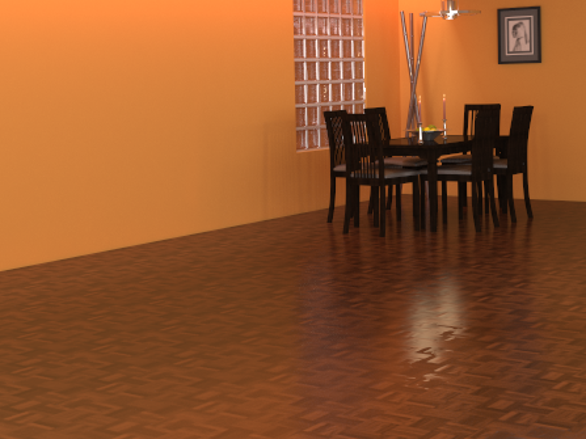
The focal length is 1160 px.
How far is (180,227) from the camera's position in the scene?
7.80 meters

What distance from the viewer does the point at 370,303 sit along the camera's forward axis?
5433 millimetres

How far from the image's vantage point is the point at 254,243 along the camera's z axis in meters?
7.44

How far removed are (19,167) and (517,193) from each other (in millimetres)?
4713

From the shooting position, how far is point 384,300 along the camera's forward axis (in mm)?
5492

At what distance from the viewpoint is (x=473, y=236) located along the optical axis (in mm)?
7598

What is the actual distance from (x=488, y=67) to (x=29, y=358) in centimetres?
627

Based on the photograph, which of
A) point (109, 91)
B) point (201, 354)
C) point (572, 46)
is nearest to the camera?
point (201, 354)

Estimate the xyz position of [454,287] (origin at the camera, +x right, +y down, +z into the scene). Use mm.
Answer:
(775, 326, 5807)

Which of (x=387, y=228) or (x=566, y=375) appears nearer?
(x=566, y=375)

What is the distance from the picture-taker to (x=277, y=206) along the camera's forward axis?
28.7ft

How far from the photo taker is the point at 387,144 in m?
7.91

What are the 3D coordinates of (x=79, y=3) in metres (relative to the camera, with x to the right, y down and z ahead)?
(-1.29, -1.30, 6.87)

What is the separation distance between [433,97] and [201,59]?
287 cm

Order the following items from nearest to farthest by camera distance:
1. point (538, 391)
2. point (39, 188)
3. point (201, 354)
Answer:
point (538, 391) < point (201, 354) < point (39, 188)

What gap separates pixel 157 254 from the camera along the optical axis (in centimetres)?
700

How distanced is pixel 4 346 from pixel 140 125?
119 inches

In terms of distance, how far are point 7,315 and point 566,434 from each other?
272cm

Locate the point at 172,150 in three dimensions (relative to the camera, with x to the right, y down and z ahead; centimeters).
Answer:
(-80, -46, 769)

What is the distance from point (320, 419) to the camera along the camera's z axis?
3.61 metres

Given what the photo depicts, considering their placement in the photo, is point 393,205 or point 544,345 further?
point 393,205

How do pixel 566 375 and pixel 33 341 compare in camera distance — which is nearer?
pixel 566 375

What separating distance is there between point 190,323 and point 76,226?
7.05 feet
